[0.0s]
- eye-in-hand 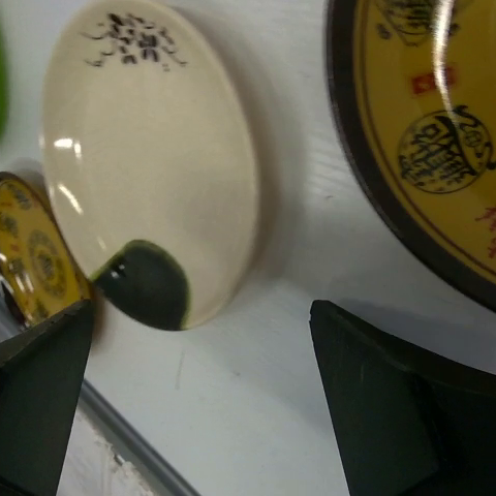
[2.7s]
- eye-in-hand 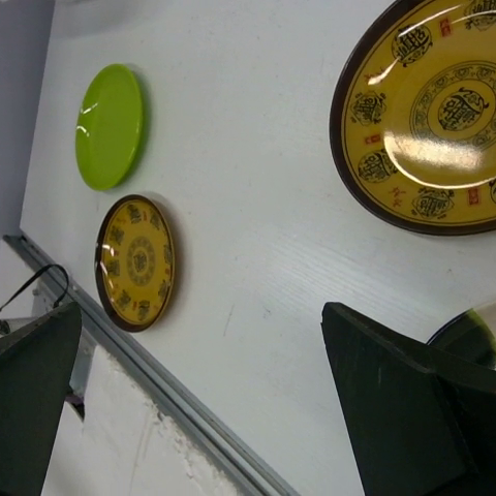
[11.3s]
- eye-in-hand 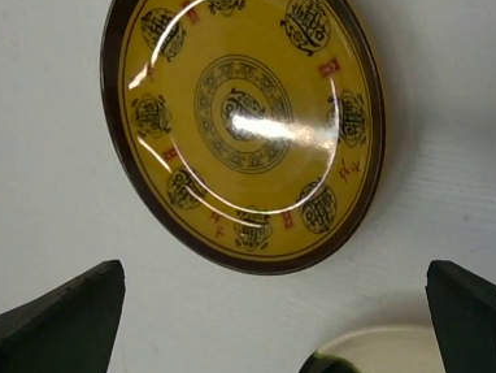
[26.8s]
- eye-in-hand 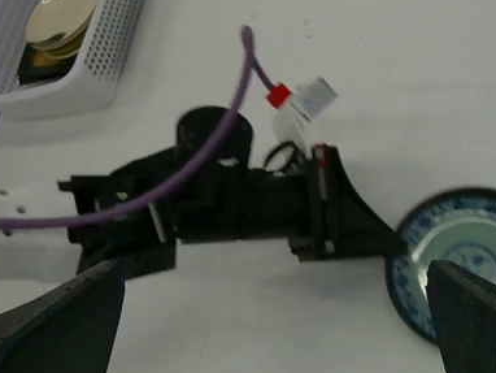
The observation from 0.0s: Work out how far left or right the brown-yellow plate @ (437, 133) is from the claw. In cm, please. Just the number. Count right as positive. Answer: +6.6
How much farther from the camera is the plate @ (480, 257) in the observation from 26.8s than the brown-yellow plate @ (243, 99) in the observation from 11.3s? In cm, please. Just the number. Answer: 22.1
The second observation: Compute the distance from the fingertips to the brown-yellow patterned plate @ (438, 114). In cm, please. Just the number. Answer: 19.7
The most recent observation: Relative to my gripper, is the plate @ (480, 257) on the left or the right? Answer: right
